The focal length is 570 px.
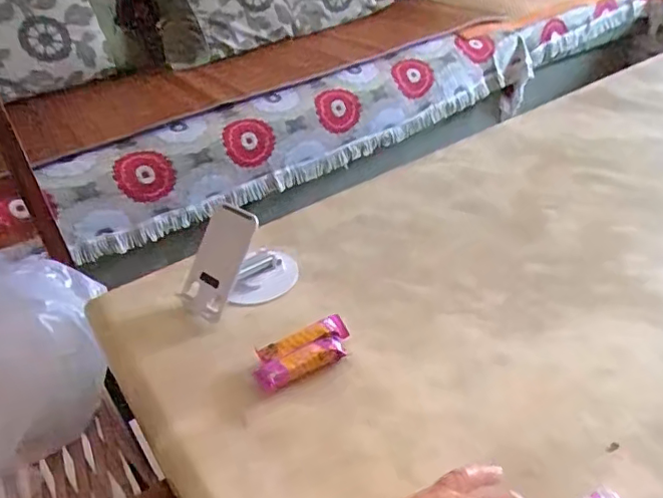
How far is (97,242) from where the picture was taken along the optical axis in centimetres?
118.0

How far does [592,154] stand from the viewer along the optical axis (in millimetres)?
915

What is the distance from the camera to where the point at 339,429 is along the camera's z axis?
48.9 centimetres

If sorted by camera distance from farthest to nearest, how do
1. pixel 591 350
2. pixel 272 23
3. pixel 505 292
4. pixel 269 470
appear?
pixel 272 23
pixel 505 292
pixel 591 350
pixel 269 470

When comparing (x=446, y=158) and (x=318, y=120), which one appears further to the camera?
(x=318, y=120)

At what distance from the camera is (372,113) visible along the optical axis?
1.467 metres

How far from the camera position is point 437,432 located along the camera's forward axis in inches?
18.84

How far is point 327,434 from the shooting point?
0.488 m

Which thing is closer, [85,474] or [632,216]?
[85,474]

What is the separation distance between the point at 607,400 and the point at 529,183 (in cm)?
40.2

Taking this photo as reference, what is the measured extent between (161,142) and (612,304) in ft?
3.277

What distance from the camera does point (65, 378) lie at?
2.171 feet

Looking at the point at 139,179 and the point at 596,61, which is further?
the point at 596,61

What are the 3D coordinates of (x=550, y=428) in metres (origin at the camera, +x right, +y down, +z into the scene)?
(0.179, 0.146, 0.462)

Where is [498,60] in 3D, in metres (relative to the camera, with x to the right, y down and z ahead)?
(0.453, -0.512, 1.540)

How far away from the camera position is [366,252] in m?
0.726

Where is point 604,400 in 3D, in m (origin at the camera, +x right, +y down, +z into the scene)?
(0.232, 0.128, 0.480)

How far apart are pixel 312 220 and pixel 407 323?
0.211 m

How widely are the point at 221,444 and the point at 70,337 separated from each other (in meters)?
0.291

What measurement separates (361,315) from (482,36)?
47.11 inches

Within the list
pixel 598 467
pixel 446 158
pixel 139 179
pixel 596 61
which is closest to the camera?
pixel 598 467

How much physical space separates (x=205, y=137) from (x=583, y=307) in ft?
3.106

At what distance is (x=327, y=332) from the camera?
53.7cm
